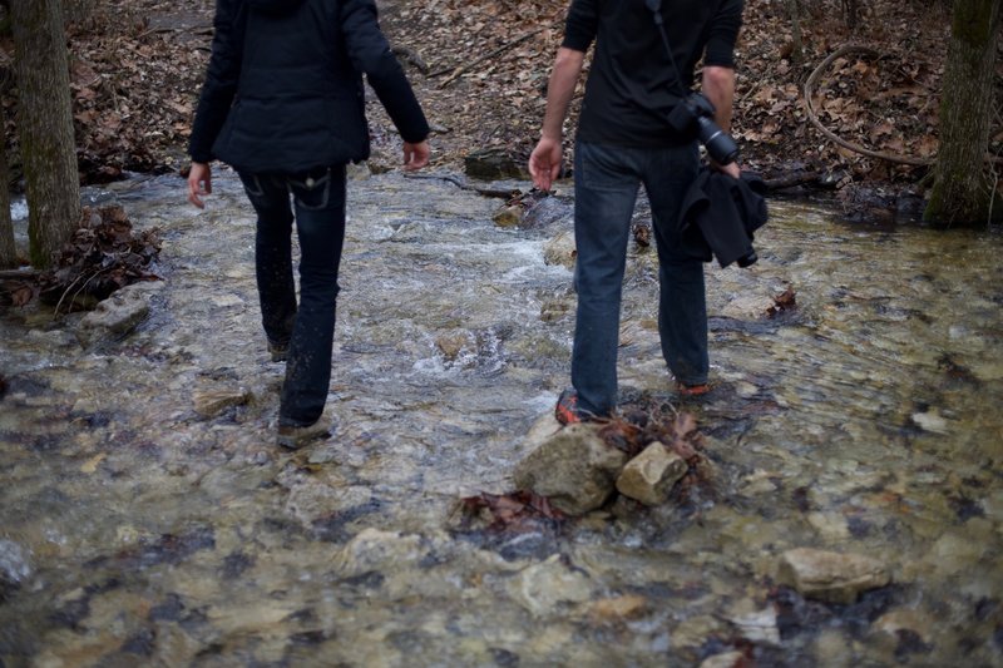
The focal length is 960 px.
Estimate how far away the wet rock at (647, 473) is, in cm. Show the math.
Edges: (668, 447), (632, 499)
True size ≈ 23.3 cm
Apparent size = √((668 - 632)² + (499 - 447)²) = 63 px
Depth = focal length · true size / apparent size = 960 · 23.3 / 63 = 355.0 cm
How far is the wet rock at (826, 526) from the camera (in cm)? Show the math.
Edges: (808, 522), (848, 523)
True size ≈ 14.1 cm
Apparent size = √((848 - 808)² + (523 - 522)²) = 40 px
Depth = focal length · true size / apparent size = 960 · 14.1 / 40 = 338.4 cm
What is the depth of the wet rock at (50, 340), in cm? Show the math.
Edges: (29, 338), (77, 338)
True size ≈ 29.8 cm
Apparent size = 77 - 29 = 48 px
Depth = focal length · true size / apparent size = 960 · 29.8 / 48 = 596.0 cm
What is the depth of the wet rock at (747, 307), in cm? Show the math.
Edges: (723, 306), (772, 306)
True size ≈ 30.1 cm
Apparent size = 772 - 723 = 49 px
Depth = focal length · true size / apparent size = 960 · 30.1 / 49 = 589.7 cm
